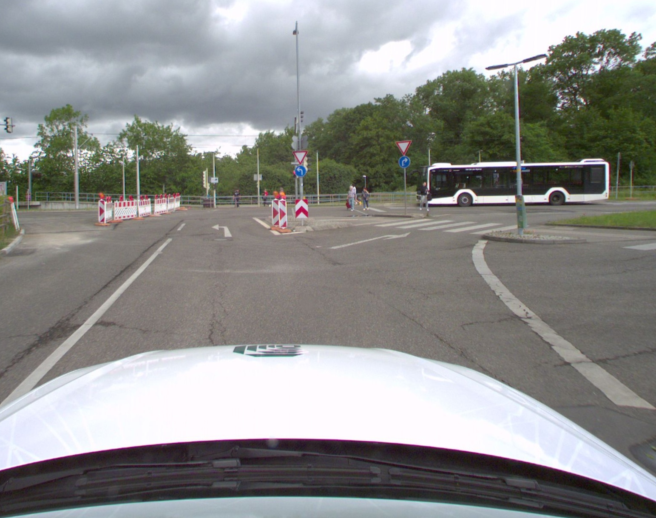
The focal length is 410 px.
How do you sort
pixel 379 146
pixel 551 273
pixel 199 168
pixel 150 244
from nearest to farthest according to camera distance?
pixel 551 273 → pixel 150 244 → pixel 199 168 → pixel 379 146

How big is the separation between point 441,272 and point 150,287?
17.3ft

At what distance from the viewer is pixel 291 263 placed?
353 inches

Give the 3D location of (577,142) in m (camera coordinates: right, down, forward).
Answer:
(38.60, -18.56, 70.11)

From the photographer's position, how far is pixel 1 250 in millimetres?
9174

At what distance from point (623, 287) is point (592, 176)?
26621 mm

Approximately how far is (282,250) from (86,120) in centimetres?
4830

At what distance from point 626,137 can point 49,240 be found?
64.2 meters

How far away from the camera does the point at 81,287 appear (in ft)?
20.3

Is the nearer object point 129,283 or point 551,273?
point 129,283

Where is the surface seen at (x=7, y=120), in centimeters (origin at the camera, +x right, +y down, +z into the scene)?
(-2080, -865, 2282)

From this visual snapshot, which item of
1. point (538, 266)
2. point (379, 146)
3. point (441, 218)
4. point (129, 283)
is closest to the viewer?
point (129, 283)

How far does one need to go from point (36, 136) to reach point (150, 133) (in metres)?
17.7

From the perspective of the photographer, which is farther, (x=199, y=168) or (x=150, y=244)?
(x=199, y=168)

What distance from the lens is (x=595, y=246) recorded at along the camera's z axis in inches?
476

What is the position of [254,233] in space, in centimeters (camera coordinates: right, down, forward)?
(-275, -94, 1511)

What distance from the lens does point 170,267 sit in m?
8.11

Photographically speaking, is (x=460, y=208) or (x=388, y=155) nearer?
(x=460, y=208)

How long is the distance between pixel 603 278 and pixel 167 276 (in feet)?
25.2

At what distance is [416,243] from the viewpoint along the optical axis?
12424 millimetres

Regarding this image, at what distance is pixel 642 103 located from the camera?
213 ft

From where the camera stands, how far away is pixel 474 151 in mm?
54919

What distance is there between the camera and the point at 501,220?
19.5 metres
